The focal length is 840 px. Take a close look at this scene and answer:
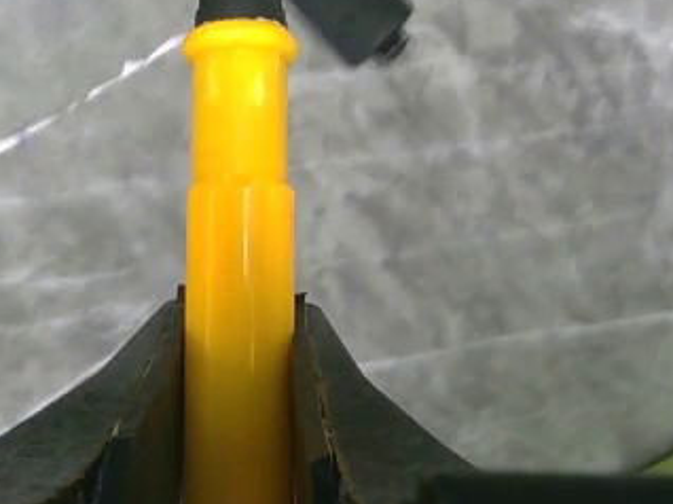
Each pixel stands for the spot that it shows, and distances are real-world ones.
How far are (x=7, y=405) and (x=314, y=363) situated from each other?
20.7 centimetres

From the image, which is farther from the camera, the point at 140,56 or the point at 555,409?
the point at 555,409

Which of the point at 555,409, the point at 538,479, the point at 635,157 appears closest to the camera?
the point at 538,479

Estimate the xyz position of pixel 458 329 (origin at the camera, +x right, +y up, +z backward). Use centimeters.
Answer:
(4.3, -2.8, -30.6)

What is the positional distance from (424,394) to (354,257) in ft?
0.202

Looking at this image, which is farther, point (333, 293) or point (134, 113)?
point (333, 293)

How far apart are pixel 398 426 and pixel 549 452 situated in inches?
10.13

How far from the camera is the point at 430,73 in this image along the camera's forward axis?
27.2 centimetres

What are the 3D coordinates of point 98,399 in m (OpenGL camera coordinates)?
(-0.028, -0.017, -0.097)

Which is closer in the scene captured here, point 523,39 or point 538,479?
point 538,479

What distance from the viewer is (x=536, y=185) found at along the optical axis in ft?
0.959

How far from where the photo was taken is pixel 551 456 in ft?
1.090

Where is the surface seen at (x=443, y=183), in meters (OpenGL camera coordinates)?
(0.036, 0.023, -0.286)

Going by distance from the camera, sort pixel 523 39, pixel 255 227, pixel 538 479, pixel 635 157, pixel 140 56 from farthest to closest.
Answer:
1. pixel 635 157
2. pixel 523 39
3. pixel 140 56
4. pixel 255 227
5. pixel 538 479

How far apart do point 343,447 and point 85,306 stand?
0.209m

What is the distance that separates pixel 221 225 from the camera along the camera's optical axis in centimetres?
12.3

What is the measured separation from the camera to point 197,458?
8.2 centimetres

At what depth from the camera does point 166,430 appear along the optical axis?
0.089 metres

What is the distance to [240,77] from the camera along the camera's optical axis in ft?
0.411

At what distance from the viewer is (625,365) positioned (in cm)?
32.4

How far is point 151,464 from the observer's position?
79 millimetres

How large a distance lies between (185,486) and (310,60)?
0.680 ft

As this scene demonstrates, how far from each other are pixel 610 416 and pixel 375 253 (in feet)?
0.388
